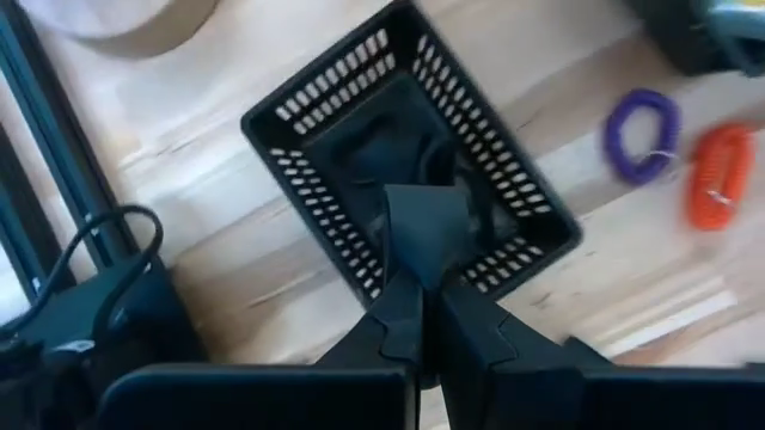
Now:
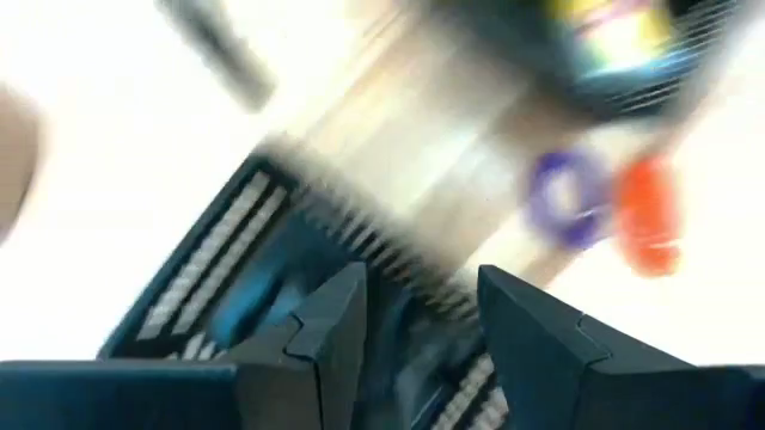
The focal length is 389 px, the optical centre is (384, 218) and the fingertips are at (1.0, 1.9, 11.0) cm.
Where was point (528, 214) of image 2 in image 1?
[602, 141]
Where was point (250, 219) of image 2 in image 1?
[377, 60]
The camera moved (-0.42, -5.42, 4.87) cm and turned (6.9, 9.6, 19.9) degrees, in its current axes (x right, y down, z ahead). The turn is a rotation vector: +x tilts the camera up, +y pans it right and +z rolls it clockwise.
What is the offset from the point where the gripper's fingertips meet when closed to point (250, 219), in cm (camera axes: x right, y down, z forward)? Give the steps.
Match in image 1: (377, 60)
Lens distortion: small
Corrected for the turn = (377, 60) rotated by (-6.9, -9.6, -19.9) degrees = (268, 131)
Parallax in y = 131 − 219 = -88 px
Pixels from centre = 131 − 218 = -87 px
Depth = (focal length × move down − pixels from centre × move ahead) ÷ parallax = (389 × (-5.42) − (-87) × 4.87) ÷ (-88) = (-2108.38 − (-423.69)) ÷ (-88) = -1684.69 ÷ (-88) = 19.1 cm
Right of the camera = (x − centre x) × depth ÷ focal length = (250 − 384) × 19.1 ÷ 389 = -6.6 cm
Down from the camera = (y − centre y) × depth ÷ focal length = (219 − 218) × 19.1 ÷ 389 = 0.0 cm
Offset = (right, down, depth) − fingertips = (-6.6, 0.0, 19.1) − (1.0, 1.9, 11.0) = (-7.6, -1.9, 8.1) cm
Between the fingers? no
